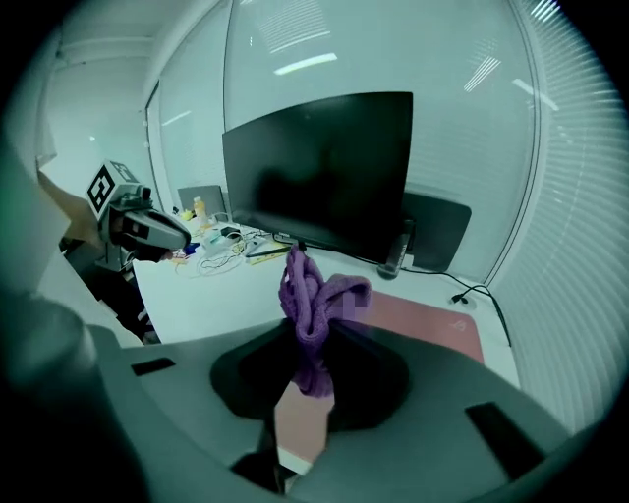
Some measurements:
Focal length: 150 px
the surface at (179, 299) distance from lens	36 cm
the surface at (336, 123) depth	26 cm
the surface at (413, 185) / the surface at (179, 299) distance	82 cm
